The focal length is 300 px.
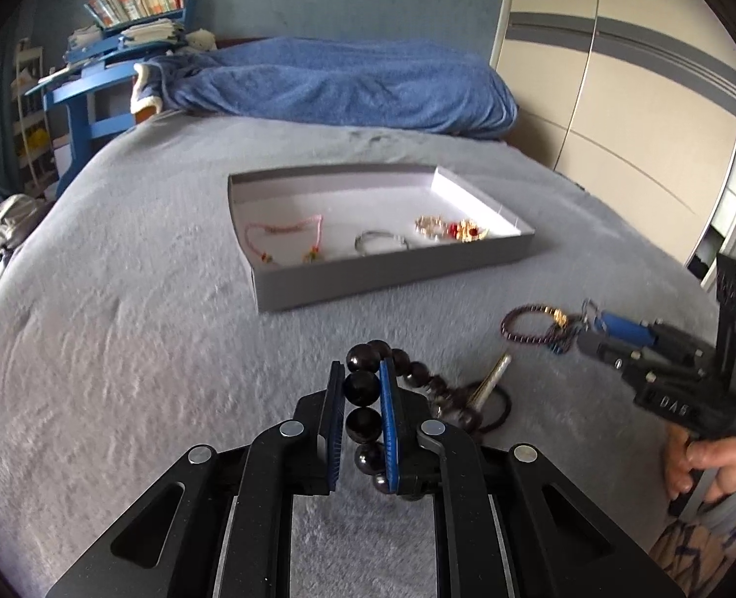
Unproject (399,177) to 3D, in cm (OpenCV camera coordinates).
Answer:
(4.3, -16.6, 39.1)

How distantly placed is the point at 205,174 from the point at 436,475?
46.3cm

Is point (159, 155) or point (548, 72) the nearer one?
point (159, 155)

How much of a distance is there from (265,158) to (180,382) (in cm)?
41.6

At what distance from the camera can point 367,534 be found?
104 millimetres

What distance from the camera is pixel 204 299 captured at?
0.646 feet

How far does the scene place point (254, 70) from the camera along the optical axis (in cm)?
74.1

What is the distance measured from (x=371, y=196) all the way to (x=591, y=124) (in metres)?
1.48

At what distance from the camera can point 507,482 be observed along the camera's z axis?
0.197 ft

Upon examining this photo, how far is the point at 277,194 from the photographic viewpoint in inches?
12.80

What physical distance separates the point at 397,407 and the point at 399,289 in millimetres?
156

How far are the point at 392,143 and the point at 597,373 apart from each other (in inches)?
24.83

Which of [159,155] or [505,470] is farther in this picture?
[159,155]

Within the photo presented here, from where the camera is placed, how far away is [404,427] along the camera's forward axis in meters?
0.08

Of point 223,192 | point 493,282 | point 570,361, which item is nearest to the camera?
point 570,361

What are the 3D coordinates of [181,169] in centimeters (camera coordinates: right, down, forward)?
(-29.4, -20.6, 38.2)

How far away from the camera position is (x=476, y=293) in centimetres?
24.9

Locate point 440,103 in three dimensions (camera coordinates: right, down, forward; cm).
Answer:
(25.2, -66.8, 86.1)

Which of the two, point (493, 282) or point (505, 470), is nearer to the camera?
point (505, 470)

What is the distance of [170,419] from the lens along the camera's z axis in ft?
0.42

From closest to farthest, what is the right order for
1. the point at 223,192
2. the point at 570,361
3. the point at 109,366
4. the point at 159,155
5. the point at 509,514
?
the point at 509,514 → the point at 109,366 → the point at 570,361 → the point at 223,192 → the point at 159,155

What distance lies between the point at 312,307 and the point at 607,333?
0.24 metres

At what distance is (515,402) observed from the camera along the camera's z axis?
17.0 centimetres
